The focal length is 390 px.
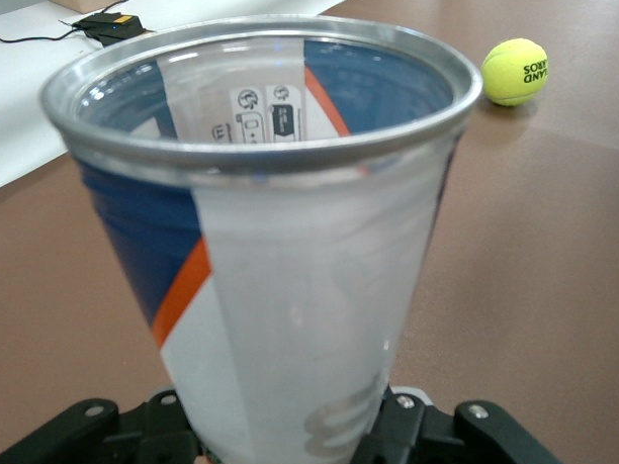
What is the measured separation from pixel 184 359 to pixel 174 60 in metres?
0.090

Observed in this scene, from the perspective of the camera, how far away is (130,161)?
0.067 meters

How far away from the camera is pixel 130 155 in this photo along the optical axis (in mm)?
67

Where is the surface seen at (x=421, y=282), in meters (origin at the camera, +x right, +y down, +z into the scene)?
(0.080, 0.036, 0.280)

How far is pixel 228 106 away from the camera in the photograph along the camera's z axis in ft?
0.436

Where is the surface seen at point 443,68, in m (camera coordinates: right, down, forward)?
(0.039, -0.047, 0.112)

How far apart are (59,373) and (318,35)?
0.263 meters

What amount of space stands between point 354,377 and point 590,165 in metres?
0.369

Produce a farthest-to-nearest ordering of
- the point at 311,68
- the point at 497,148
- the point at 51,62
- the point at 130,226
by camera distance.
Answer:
the point at 51,62 → the point at 497,148 → the point at 311,68 → the point at 130,226

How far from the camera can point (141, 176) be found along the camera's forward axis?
0.068 meters

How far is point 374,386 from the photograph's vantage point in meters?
0.102

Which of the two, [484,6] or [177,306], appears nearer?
[177,306]

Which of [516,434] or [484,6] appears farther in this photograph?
[484,6]

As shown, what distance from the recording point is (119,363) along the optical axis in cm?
25.8

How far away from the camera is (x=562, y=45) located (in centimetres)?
52.3

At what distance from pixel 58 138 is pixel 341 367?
0.513 meters

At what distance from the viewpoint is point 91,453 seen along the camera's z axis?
0.318 feet

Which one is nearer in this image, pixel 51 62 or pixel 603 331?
pixel 603 331

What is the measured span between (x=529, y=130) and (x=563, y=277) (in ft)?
0.624

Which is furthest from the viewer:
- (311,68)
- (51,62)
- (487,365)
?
(51,62)

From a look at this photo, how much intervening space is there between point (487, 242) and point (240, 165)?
280 mm

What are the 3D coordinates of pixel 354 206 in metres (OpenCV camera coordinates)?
(0.008, -0.005, 0.072)

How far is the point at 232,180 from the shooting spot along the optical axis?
66 millimetres
